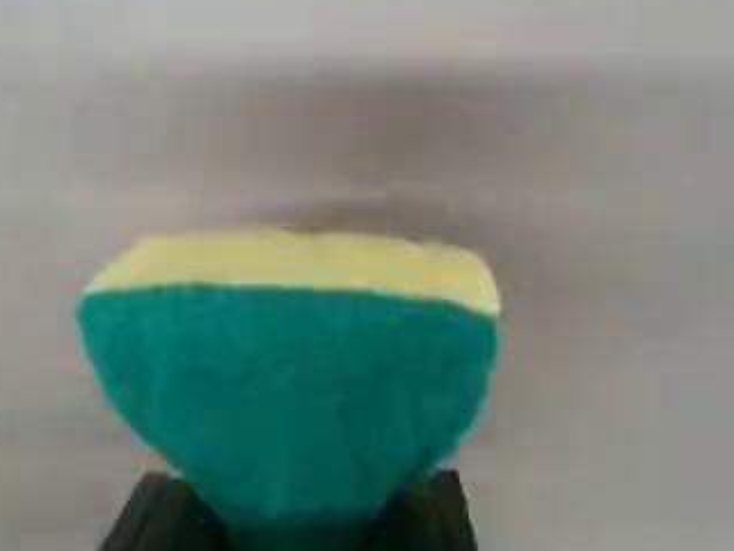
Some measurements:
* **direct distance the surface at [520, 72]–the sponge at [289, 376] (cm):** 14
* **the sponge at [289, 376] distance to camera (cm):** 13
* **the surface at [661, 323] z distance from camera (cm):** 26
